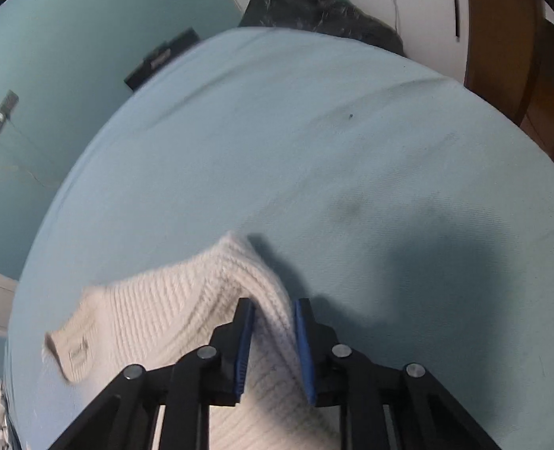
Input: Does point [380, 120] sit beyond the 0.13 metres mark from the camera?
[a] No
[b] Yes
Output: [b]
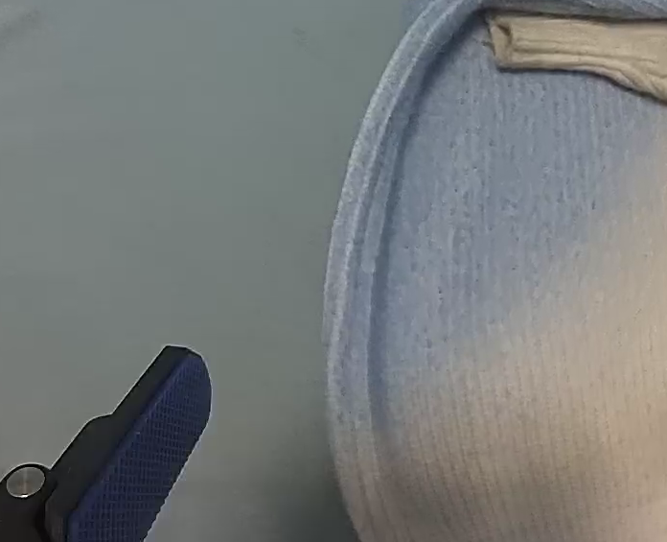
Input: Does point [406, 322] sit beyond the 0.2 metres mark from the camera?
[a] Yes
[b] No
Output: [a]
